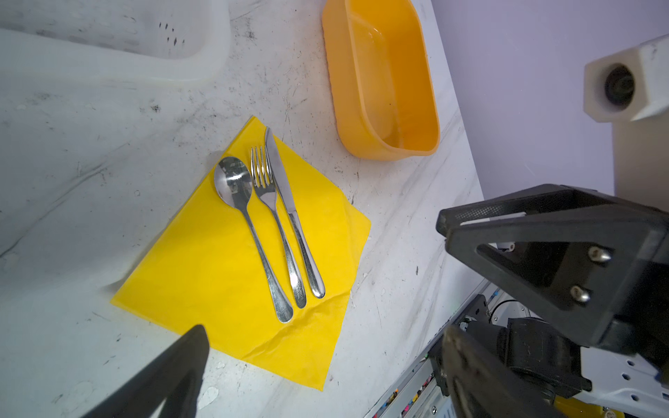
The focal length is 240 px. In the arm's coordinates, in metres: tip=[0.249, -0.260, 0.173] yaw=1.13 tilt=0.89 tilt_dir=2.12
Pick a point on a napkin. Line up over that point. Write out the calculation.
Napkin: at (217, 260)
Going straight down, the gripper lands at: (232, 301)
Offset right in the picture ≈ -0.017 m
Offset up in the picture ≈ 0.034 m
Picture right, in the arm's axes = (cos(yaw), sin(yaw)) = (cos(1.13), sin(1.13)) = (0.427, 0.904)
Picture up, in the arm's axes = (-sin(yaw), cos(yaw)) = (-0.904, 0.427)
Move = offset right × picture right + offset up × picture up = -0.017 × (0.427, 0.904) + 0.034 × (-0.904, 0.427) = (-0.038, -0.001) m
Target = tip + move = (0.249, -0.260) + (-0.038, -0.001) = (0.211, -0.261) m
Distance to move = √((-0.038)² + (-0.001)²) = 0.038 m
Lined up before the move (within 0.02 m)? 0.038 ≥ 0.02, so no
